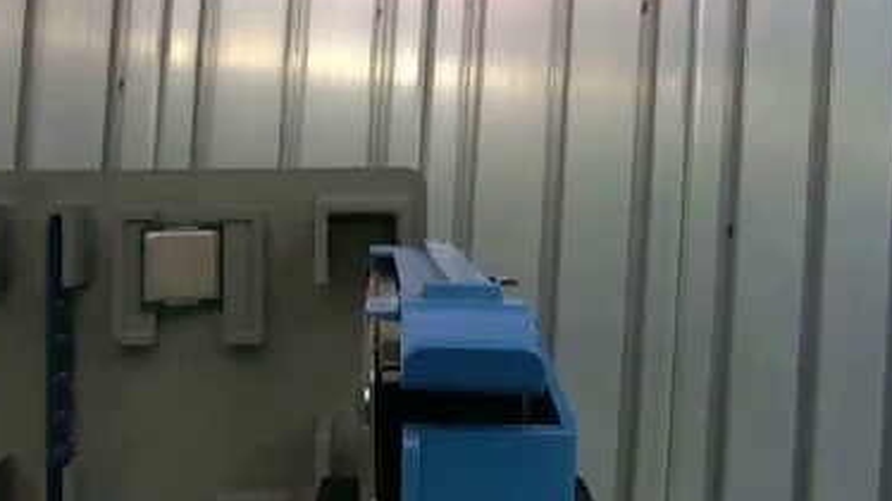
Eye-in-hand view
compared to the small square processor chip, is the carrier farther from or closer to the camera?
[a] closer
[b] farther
[a] closer
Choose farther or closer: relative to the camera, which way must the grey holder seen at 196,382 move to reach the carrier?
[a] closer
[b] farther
[a] closer
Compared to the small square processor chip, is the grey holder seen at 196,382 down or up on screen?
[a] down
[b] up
[a] down
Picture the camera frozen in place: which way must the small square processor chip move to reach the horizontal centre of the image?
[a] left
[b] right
[b] right
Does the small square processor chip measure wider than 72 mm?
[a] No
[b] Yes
[a] No
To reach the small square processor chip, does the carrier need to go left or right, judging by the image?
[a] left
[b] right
[a] left
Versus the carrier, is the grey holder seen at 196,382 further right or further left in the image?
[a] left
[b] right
[a] left
